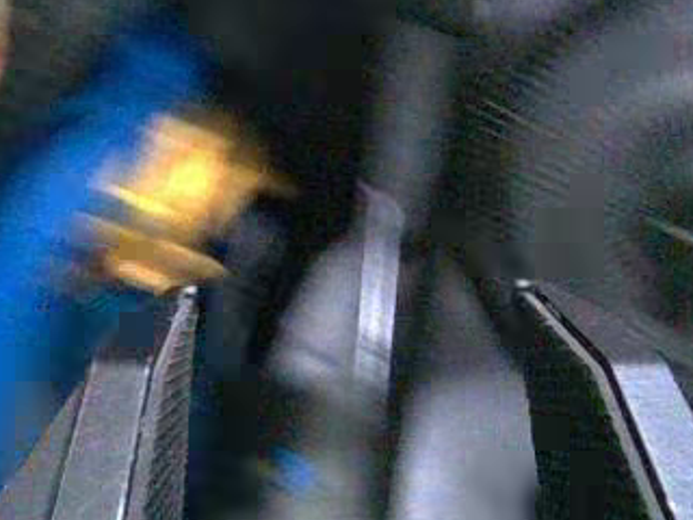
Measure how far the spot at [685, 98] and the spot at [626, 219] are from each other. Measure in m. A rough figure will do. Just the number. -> 0.08
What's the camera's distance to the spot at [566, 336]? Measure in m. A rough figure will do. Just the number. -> 0.10
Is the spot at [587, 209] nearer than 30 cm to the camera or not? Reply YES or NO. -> NO
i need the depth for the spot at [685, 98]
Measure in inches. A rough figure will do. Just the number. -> 19
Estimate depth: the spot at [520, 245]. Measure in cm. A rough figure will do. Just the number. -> 57
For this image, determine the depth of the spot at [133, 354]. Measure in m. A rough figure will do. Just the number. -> 0.09
